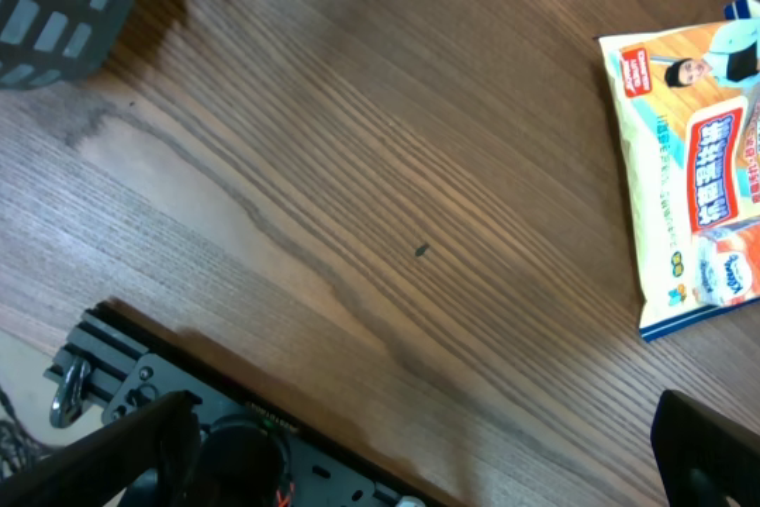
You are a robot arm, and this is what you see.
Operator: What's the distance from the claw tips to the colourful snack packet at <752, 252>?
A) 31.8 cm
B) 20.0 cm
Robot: A
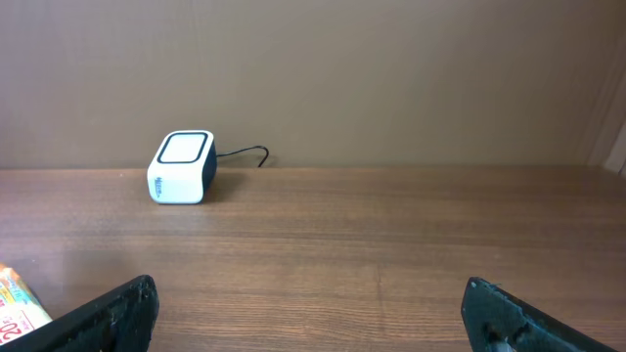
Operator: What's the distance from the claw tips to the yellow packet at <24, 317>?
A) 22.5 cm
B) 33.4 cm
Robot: B
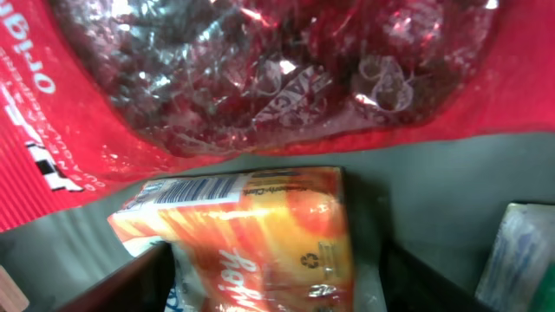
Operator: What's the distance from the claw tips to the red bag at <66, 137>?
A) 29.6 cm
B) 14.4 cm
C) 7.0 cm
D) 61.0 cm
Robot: C
